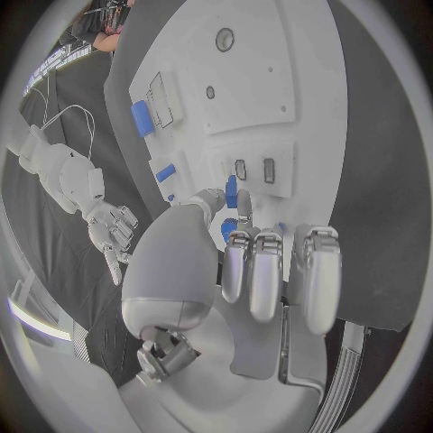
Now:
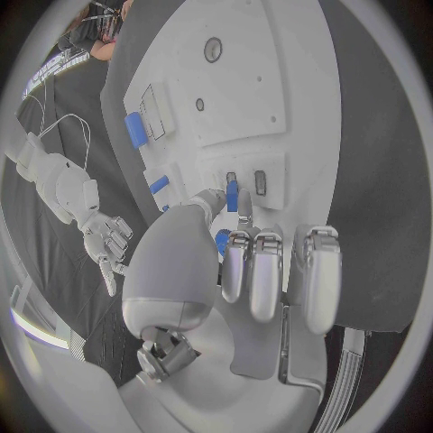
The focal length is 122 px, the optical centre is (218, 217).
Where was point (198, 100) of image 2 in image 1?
[209, 88]
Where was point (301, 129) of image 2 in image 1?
[310, 120]
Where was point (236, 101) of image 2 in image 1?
[247, 90]
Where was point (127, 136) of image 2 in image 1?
[132, 126]
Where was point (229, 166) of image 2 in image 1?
[238, 154]
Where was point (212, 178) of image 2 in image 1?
[220, 166]
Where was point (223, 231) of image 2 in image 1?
[229, 220]
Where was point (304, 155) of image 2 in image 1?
[312, 145]
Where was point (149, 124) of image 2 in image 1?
[156, 113]
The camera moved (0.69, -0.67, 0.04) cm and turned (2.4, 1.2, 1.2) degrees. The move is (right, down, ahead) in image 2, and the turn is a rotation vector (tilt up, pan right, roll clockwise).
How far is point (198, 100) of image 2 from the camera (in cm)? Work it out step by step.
In image 1: (209, 88)
Lens distortion: small
With the camera's turn undone = (209, 88) rotated by (-2.4, -1.2, -1.2) degrees = (204, 98)
Disparity in x = 204 - 198 = 6 px, too small to triangulate
Depth by eye ≈ 11.6 cm
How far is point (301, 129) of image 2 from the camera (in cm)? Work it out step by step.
In image 1: (310, 120)
Lens distortion: too large to triangulate
Depth by eye ≈ 8.4 cm
